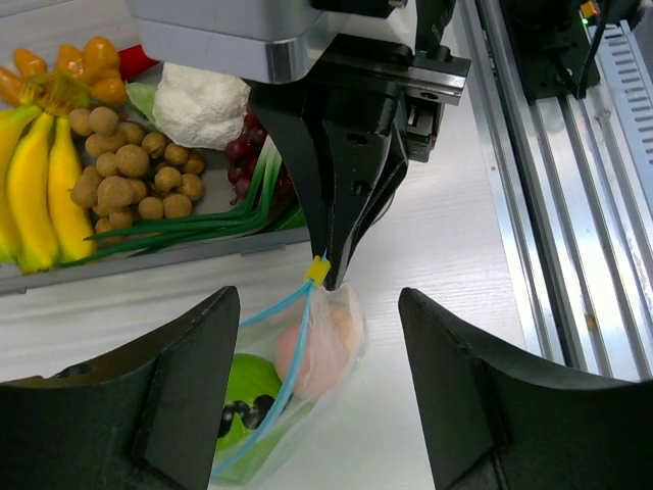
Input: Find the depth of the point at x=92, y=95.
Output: ~40.3 centimetres.
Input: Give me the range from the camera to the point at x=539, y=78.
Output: ~39.3 centimetres.
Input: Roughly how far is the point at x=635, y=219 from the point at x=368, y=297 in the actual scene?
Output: ~25.3 centimetres.
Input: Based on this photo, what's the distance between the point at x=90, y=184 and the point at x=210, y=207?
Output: ~11.0 centimetres.
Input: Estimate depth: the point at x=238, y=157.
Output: ~34.7 centimetres.
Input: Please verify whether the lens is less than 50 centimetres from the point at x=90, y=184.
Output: Yes.
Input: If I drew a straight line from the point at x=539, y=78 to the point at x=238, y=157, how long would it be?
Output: ~30.7 centimetres.
